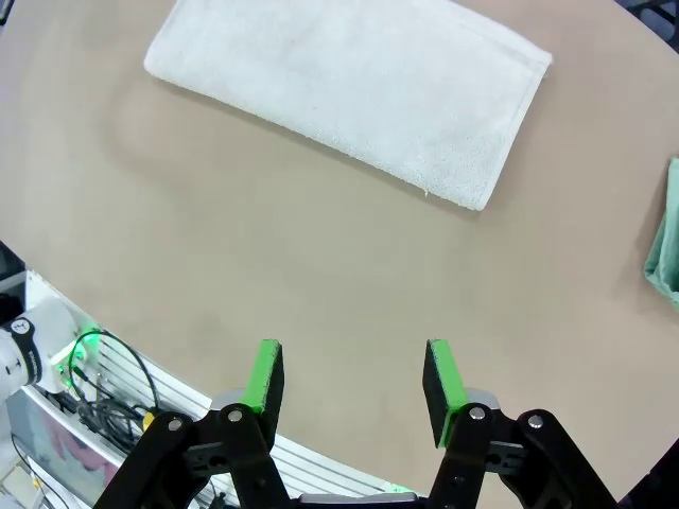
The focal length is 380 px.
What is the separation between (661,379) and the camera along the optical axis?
12.95 inches

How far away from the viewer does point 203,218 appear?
371 mm

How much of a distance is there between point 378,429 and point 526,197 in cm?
29.0

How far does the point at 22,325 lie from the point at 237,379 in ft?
1.505

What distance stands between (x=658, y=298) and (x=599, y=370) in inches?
4.07

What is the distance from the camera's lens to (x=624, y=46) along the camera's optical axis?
0.835 feet

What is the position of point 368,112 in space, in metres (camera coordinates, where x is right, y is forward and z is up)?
(0.024, 0.318, 0.133)

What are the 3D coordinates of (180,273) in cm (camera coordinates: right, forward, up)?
(-17.5, 39.2, -0.9)

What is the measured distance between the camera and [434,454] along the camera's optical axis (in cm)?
40.0

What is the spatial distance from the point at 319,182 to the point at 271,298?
12.6 cm

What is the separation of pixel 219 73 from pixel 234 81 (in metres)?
0.020

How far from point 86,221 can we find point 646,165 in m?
0.628

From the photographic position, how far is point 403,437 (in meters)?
0.400

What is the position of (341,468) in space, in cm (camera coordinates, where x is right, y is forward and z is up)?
(-0.1, 60.2, -35.3)

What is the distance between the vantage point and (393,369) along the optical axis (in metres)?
0.379

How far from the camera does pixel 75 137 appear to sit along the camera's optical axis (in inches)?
14.69

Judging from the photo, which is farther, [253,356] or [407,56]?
[253,356]

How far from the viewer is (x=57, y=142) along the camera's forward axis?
0.380 meters

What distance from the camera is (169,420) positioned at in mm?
94

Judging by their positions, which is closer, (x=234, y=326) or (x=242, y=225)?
(x=242, y=225)

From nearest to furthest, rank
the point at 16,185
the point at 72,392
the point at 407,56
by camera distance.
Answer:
the point at 407,56, the point at 16,185, the point at 72,392

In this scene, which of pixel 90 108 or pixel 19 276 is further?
pixel 19 276

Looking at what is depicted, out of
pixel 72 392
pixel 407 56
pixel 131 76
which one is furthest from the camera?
pixel 72 392
